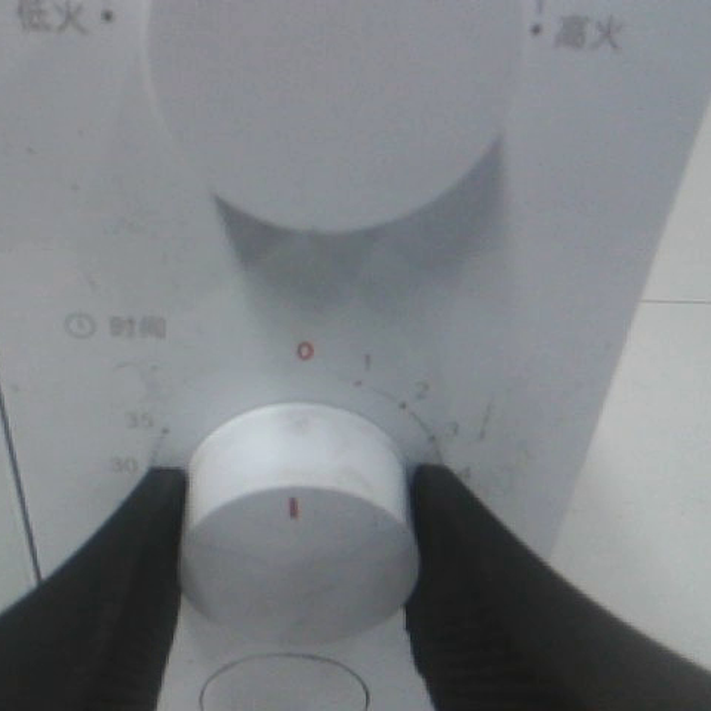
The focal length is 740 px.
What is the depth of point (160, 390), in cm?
11.3
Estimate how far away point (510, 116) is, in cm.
9.0
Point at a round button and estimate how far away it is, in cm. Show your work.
Location: (283, 689)
Opposite edges: (206, 682), (363, 682)
Apparent size = 363 − 206 = 157 px
Real size ≈ 3.2 cm
Depth = focal length × real size ÷ apparent size = 740 × 3.2 ÷ 157 = 15.1 cm
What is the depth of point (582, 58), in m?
0.087
